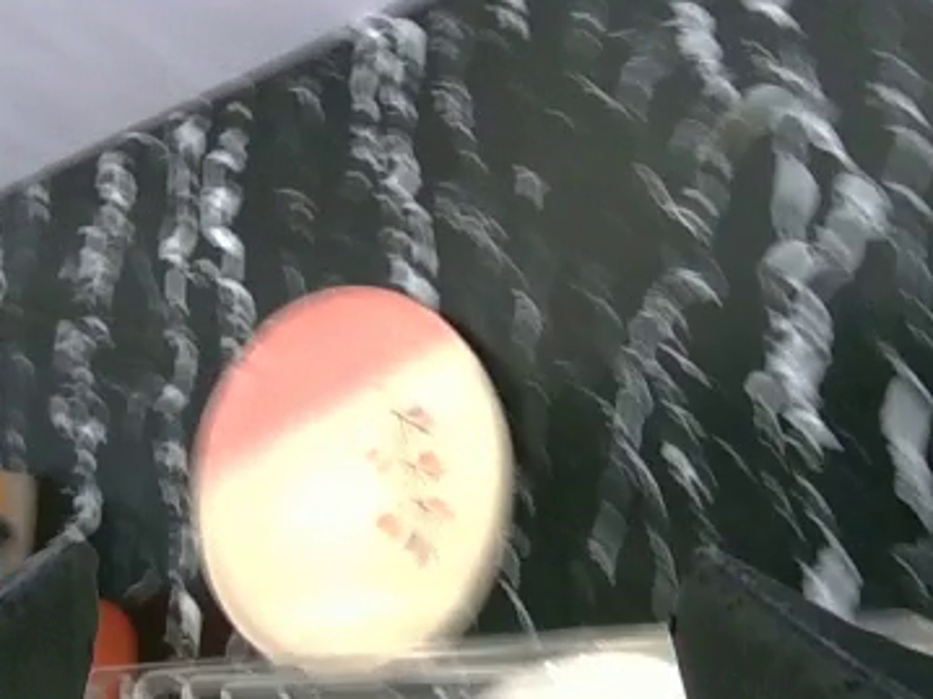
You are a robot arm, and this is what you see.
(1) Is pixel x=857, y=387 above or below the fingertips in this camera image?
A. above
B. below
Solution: A
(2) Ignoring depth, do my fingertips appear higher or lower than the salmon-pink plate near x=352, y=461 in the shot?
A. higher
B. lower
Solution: B
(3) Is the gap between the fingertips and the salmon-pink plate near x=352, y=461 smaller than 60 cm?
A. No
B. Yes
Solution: B
